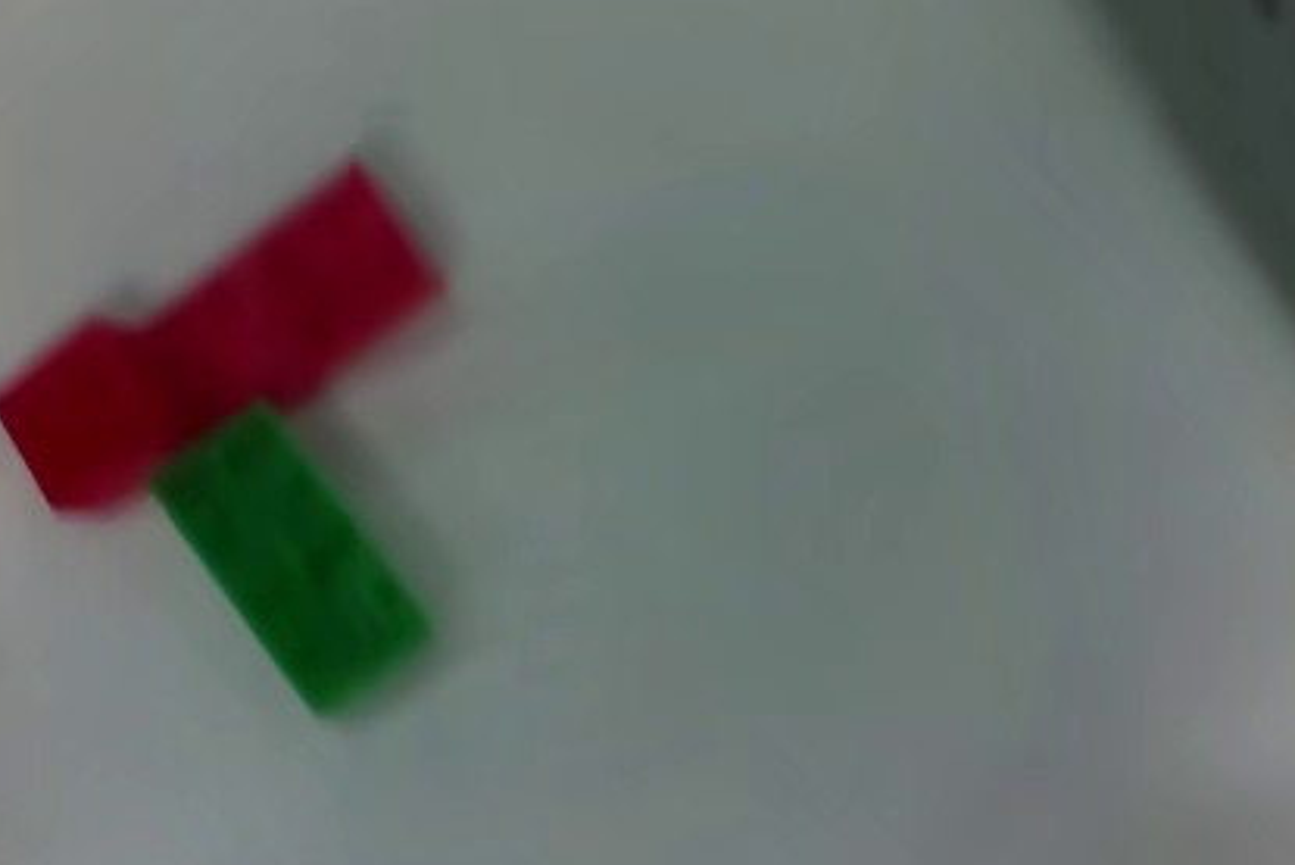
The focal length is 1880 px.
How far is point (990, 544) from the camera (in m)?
0.218
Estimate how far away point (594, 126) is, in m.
0.226
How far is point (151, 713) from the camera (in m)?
0.213
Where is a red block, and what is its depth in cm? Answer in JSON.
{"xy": [88, 416], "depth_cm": 20.8}
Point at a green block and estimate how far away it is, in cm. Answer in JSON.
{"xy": [248, 498], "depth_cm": 20.8}
